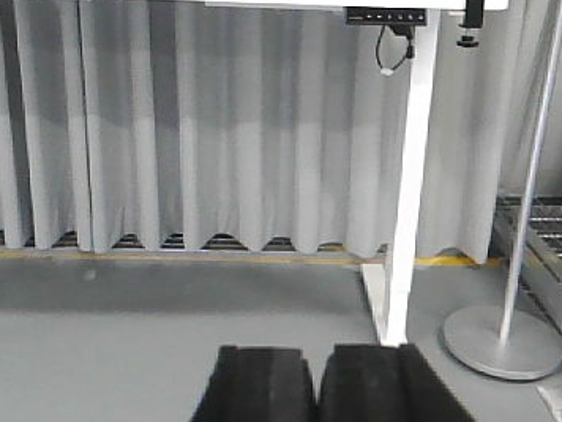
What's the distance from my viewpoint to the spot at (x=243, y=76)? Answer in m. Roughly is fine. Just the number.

2.0

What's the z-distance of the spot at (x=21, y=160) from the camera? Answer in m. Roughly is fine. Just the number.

2.0

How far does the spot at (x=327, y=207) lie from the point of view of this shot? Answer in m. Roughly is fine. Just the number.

2.2

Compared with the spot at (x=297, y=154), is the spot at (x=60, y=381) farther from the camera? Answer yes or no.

No.

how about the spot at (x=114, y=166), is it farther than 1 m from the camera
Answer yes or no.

Yes.

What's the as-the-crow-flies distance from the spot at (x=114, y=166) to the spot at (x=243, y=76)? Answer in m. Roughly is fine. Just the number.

0.4

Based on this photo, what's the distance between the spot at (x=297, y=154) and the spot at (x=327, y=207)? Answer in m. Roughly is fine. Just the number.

0.2

